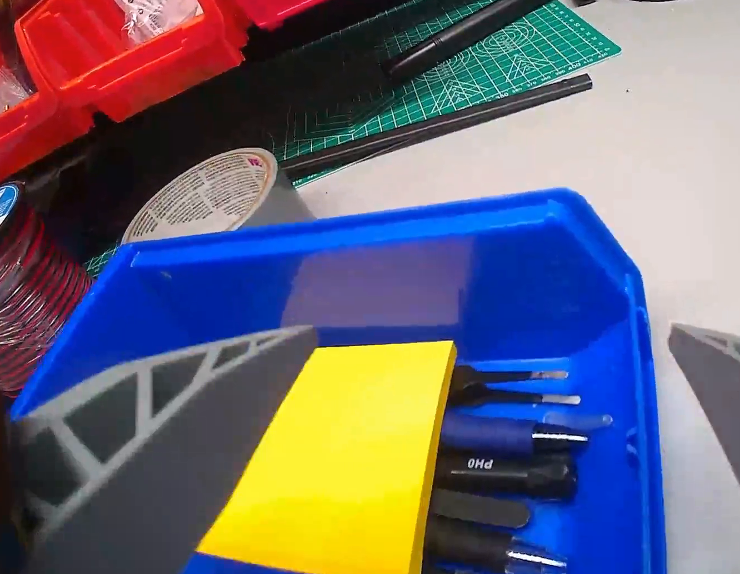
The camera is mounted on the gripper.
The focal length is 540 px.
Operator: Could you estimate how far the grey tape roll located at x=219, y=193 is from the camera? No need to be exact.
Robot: The grey tape roll located at x=219, y=193 has a depth from the camera of 32 cm.
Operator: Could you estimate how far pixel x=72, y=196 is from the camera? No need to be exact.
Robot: Pixel x=72, y=196 has a depth from the camera of 43 cm.
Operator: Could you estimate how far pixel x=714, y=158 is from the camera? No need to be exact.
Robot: Pixel x=714, y=158 has a depth from the camera of 21 cm.
